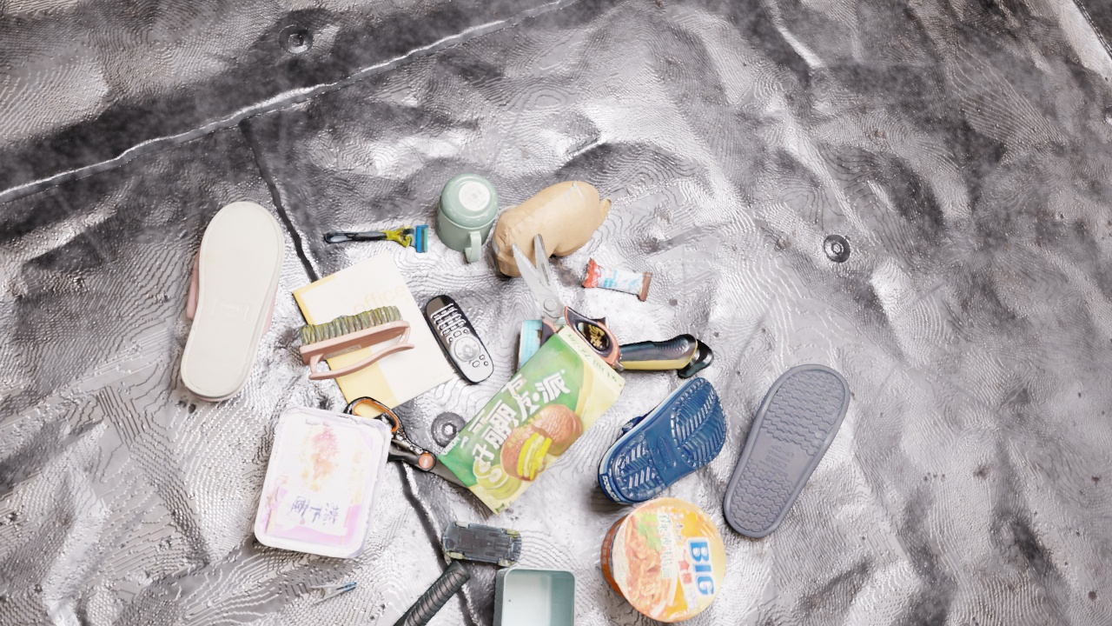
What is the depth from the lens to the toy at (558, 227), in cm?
113.4
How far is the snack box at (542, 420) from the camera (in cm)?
102.4
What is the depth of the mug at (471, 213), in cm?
112.0
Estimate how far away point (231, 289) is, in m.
1.019
